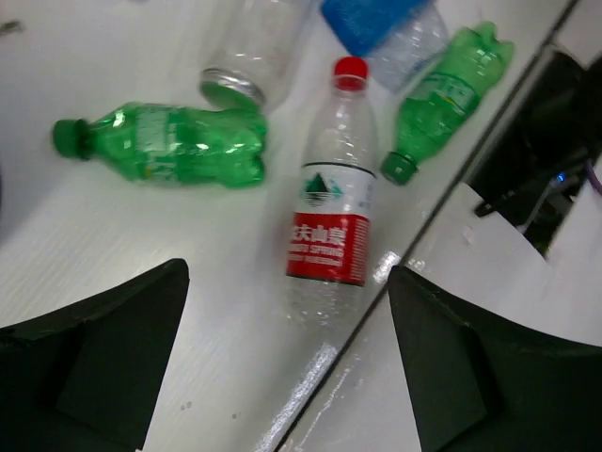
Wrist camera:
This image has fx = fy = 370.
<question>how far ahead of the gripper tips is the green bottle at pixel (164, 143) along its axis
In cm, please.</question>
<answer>12.7 cm</answer>
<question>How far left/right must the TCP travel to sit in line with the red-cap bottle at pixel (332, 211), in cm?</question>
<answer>2.9 cm right</answer>
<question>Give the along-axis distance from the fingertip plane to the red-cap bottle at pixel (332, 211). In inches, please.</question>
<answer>4.1 in</answer>
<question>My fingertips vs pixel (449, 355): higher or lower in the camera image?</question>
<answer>higher</answer>
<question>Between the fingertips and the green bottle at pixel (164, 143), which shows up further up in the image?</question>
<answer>the green bottle at pixel (164, 143)</answer>
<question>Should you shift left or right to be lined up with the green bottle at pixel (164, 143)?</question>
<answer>left</answer>
